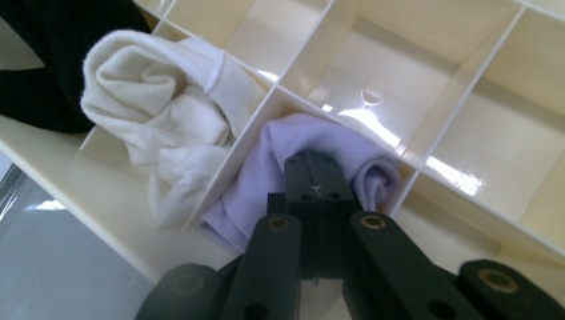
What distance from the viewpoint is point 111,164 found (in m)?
0.123

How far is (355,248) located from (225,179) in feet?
0.197

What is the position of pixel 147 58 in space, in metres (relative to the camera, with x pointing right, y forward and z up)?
(-0.047, 0.100, 0.035)

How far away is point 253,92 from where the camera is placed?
0.359ft

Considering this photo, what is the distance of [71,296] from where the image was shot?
16.7 cm

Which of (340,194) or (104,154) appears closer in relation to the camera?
(340,194)

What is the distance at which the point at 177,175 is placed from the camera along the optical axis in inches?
4.15

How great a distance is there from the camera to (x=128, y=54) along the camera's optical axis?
9.6 centimetres

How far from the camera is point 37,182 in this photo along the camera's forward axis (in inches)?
3.42

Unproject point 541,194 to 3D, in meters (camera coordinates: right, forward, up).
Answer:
(0.112, 0.124, -0.015)

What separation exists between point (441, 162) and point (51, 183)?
0.503 ft

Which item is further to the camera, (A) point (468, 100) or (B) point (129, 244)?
(A) point (468, 100)

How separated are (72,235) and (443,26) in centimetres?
22.3

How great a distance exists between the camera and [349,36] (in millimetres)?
149

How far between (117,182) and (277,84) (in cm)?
7.3

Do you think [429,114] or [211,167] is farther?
[429,114]

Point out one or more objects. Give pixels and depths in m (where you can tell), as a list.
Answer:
- rolled lilac cloth (280, 160)
- white cloth (167, 106): 0.118 m

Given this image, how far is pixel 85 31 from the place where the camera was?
0.309 ft
